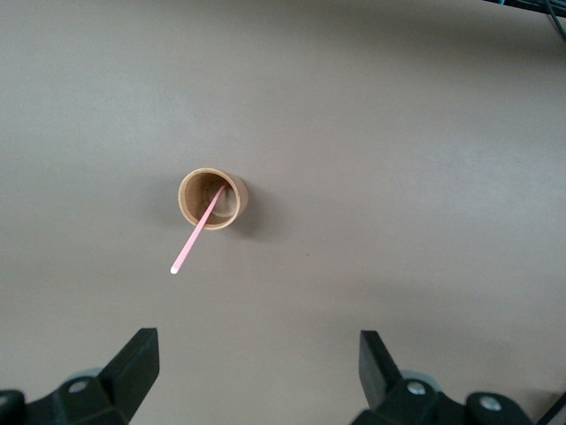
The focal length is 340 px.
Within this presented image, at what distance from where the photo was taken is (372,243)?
57.7 centimetres

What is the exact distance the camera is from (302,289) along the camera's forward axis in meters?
0.582

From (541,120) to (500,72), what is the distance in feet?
0.353

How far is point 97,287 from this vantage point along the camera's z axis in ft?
1.894

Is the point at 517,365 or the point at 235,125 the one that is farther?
the point at 517,365

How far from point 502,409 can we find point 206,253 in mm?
519

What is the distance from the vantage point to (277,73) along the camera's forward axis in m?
0.552

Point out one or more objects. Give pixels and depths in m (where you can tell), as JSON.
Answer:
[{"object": "tan cup", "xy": [212, 199]}, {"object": "chopstick", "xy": [196, 232], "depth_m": 0.430}]

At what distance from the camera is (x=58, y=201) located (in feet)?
1.853

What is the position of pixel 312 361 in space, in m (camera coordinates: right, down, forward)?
(0.047, 0.256, 0.592)

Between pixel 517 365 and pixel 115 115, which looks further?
pixel 517 365

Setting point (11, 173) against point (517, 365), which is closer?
point (11, 173)

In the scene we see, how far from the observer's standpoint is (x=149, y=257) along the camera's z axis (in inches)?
22.62

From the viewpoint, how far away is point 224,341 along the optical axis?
1.926 ft

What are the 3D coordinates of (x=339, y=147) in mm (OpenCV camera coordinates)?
(89, -109, 563)

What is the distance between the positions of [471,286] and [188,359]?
0.504 m

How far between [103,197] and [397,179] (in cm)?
49.0

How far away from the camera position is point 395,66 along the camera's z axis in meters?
0.553
